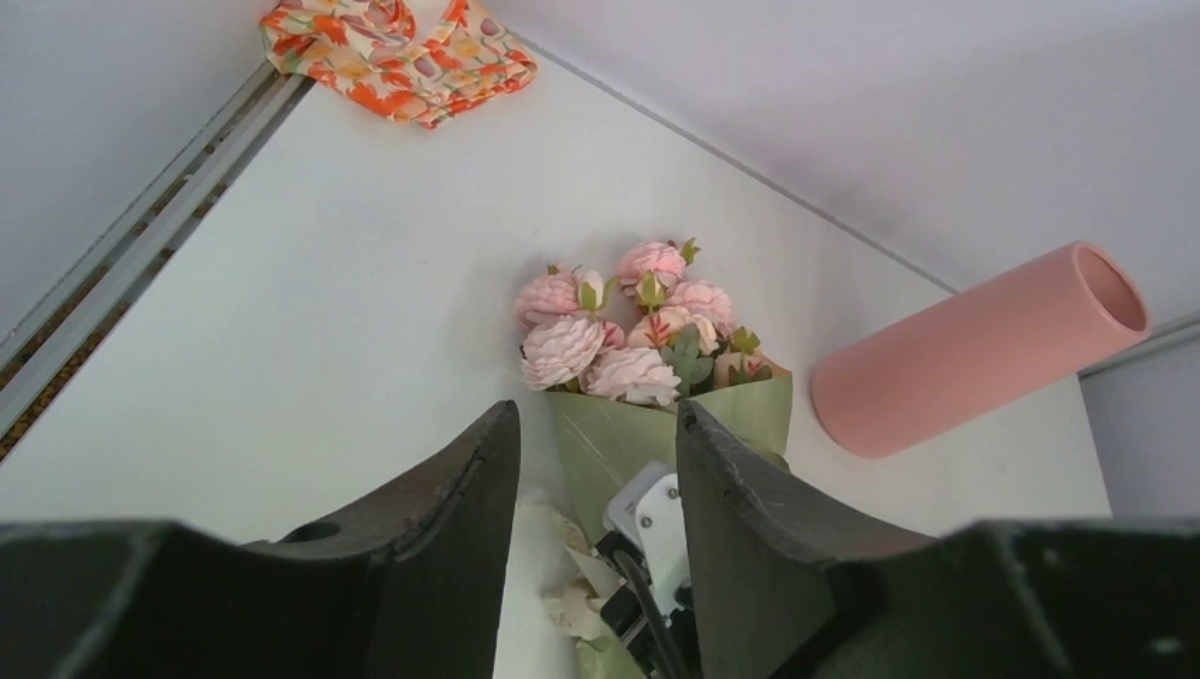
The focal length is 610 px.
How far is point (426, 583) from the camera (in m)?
0.068
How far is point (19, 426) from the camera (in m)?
0.376
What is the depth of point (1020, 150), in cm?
71.2
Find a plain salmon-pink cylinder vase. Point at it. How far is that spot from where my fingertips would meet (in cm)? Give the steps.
Where the fingertips would meet: at (596, 414), depth ≈ 14.9 cm
Plain salmon-pink cylinder vase: at (1052, 317), depth ≈ 45.7 cm
Forward = object depth − fingertip depth = 45.7 − 14.9 = 30.8 cm
Right of the fingertips ≈ 34.2 cm
Down from the fingertips ≈ -3.6 cm
Straight-line distance = √(forward² + right² + down²) = √(30.8² + 34.2² + (-3.6)²) = 46.2 cm
